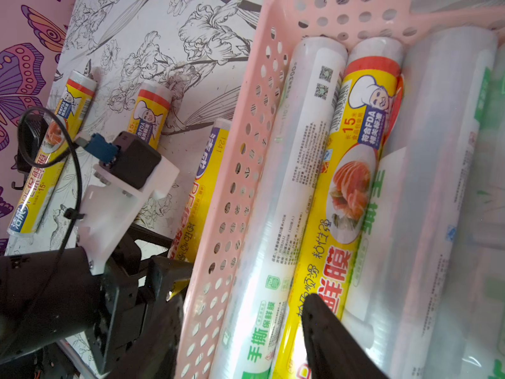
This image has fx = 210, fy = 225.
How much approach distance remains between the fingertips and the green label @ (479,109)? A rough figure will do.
Approx. 7 cm.
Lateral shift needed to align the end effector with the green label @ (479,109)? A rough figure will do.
Right: 14 cm.
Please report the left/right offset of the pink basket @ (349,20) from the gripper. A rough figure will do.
Right: 8 cm.
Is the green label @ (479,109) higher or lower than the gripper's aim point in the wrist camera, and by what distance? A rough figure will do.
Up: 7 cm.
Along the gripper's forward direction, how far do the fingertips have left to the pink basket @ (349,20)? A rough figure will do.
Approx. 13 cm.
